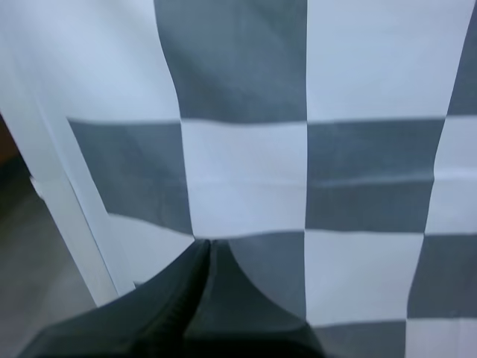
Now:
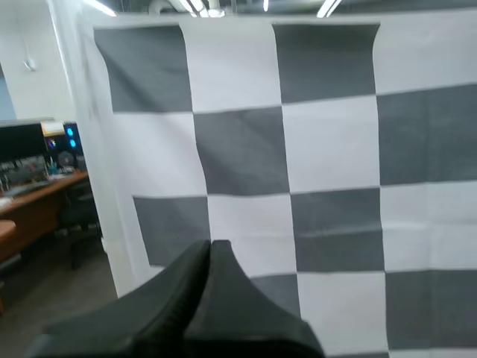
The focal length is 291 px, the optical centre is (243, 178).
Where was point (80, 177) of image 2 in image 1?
hidden
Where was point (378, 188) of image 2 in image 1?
[442, 120]
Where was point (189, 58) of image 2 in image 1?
out of view
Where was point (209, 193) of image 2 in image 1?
[183, 118]
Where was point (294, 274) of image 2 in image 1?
[301, 232]
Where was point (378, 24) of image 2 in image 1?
out of view
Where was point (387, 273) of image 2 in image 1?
[427, 236]
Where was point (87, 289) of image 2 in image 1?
hidden
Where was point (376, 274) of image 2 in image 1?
[411, 237]
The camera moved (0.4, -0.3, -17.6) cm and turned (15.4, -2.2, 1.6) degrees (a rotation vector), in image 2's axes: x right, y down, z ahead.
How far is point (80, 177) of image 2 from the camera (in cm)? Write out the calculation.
In image 1: hidden, so can't triangulate
Estimated depth ~ 314.2 cm
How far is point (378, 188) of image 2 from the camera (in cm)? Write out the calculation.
In image 1: (442, 120)
Lens distortion: small
With the camera's turn undone = (442, 120) rotated by (-15.4, 2.2, -1.6) degrees = (454, 193)
Shift in x = 454 - 378 = 76 px
Pixels from centre = 454 - 243 = 211 px
Depth = (focal length * move right - pixels from centre * move ahead) / shift = (291 * 0.4 - 211 * (-17.6)) / 76 = (116.4 - (-3713.6)) / 76 = 3830 / 76 = 50.4 cm
